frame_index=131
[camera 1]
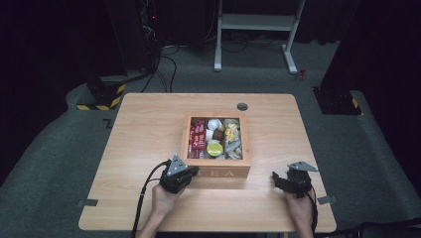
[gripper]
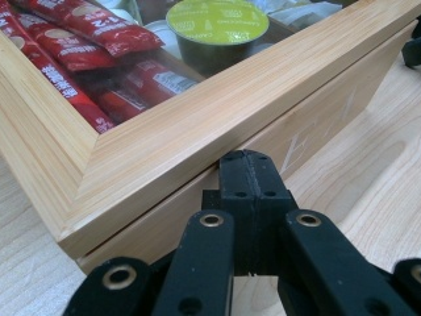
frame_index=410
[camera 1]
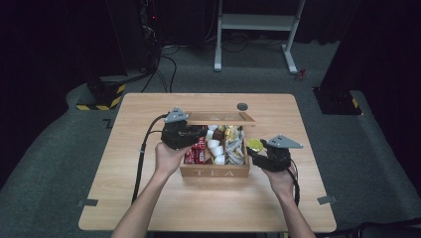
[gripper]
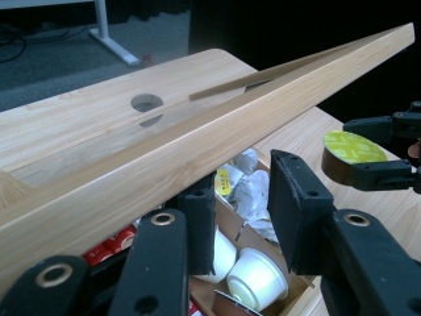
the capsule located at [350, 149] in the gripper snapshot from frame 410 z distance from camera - 23 centimetres
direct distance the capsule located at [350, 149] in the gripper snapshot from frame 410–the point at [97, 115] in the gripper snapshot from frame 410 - 34 centimetres
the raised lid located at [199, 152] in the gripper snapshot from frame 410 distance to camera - 8 centimetres
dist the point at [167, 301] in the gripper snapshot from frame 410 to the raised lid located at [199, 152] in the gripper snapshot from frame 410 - 5 centimetres
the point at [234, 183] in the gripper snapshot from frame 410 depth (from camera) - 29 centimetres
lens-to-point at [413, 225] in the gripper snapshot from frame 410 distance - 36 centimetres
